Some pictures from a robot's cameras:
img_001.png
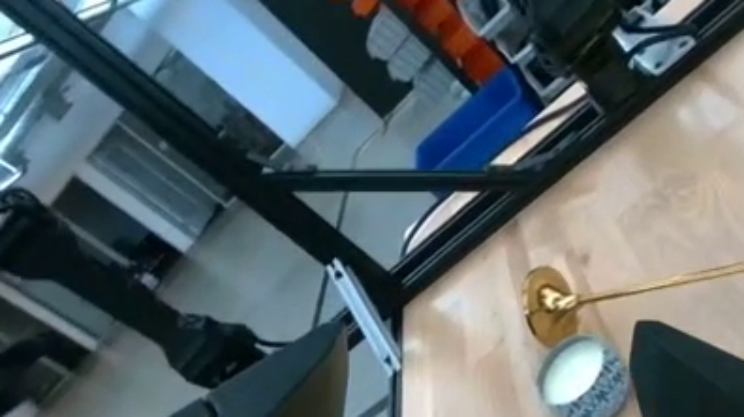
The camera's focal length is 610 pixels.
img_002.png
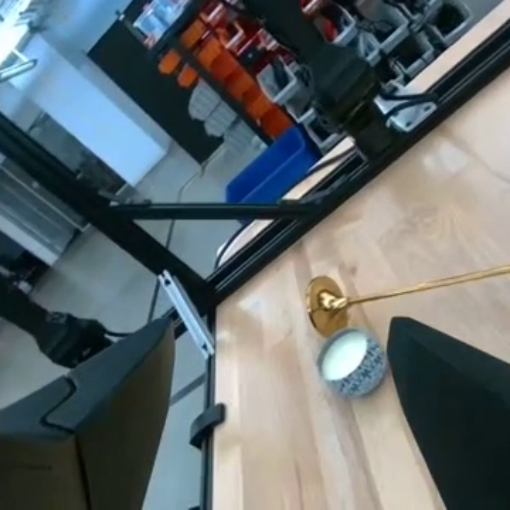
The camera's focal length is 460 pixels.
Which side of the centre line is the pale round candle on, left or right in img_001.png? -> Right.
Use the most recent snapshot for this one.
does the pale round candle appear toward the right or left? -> Right.
